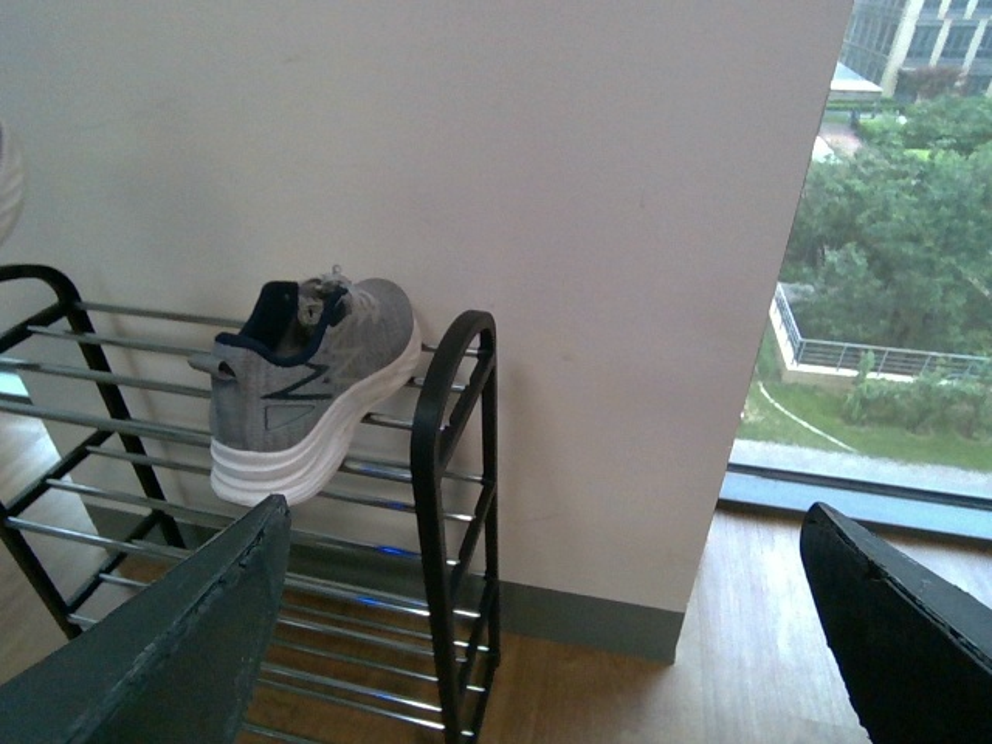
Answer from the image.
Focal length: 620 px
Input: If I wanted my jaws lined up with the sneaker at pixel (326, 347), how far would I slide sideways? Round it.
Output: 13 cm left
Input: How far ahead, along the approach direction, is the sneaker at pixel (326, 347) from the gripper fingers? Round it.
Output: 30 cm
